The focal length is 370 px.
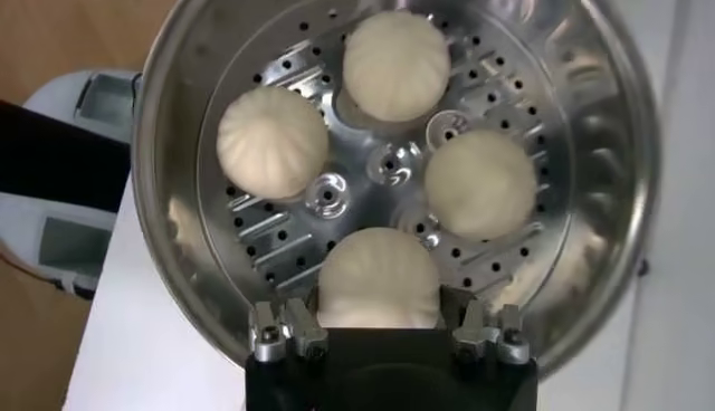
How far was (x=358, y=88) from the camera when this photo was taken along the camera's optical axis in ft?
0.822

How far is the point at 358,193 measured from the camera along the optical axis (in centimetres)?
27.3

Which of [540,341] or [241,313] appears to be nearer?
[540,341]

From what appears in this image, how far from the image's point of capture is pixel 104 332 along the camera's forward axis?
401 mm

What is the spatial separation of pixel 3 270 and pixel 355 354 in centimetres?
148.0

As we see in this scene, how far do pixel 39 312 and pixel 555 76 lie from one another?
147.9 centimetres

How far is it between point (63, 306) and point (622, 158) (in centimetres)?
144.6

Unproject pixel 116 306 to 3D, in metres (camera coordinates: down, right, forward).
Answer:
(0.111, -0.273, 0.404)

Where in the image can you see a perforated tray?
(369, 184)

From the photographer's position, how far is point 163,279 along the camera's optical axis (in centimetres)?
19.4

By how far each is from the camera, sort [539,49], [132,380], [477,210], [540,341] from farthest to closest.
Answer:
[132,380] > [539,49] > [477,210] > [540,341]

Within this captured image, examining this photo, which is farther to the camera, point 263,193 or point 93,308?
point 93,308

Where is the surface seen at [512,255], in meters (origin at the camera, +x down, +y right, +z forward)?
(0.035, 0.109, 0.265)

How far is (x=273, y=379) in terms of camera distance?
132 millimetres

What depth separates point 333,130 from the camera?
277 millimetres

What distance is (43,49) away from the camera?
3.916 ft

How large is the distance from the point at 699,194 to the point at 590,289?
33.7 cm

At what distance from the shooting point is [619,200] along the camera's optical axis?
0.208m
